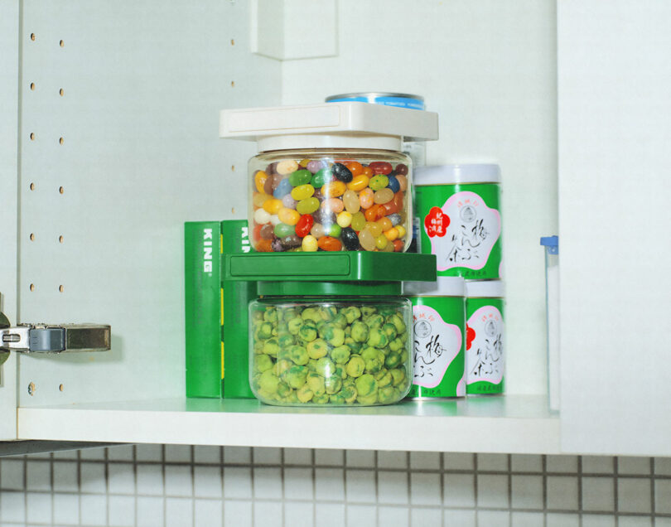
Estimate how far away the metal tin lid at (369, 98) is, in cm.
111.8
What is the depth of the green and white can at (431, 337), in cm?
110.7
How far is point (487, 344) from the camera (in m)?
1.156
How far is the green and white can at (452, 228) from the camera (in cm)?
114.7
